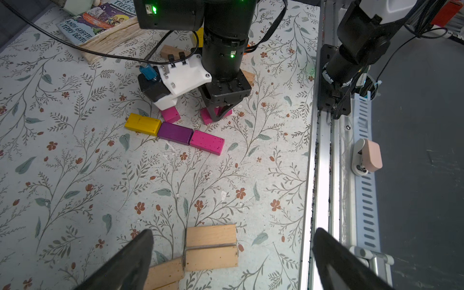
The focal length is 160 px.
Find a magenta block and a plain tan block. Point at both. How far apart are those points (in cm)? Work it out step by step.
Magenta block: at (203, 141), depth ≈ 30.0 cm
Plain tan block: at (221, 257), depth ≈ 23.6 cm
Difference in the image plane ≈ 16.3 cm
Depth difference = 30.0 − 23.6 = 6.4 cm
Distance = √(difference in the image plane² + depth difference²) = √(16.3² + 6.4²) = 17.5 cm
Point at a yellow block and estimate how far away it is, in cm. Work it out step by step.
Position in the image: (147, 125)
Opposite edges: (127, 120), (159, 128)
Size in the image = √((159 − 127)² + (128 − 120)²) = 33 px
Real size ≈ 6.3 cm
Depth = focal length × real size / size in the image = 160 × 6.3 / 33 = 30.5 cm
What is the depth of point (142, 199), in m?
0.269
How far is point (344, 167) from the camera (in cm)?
31.6
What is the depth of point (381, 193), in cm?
30.2
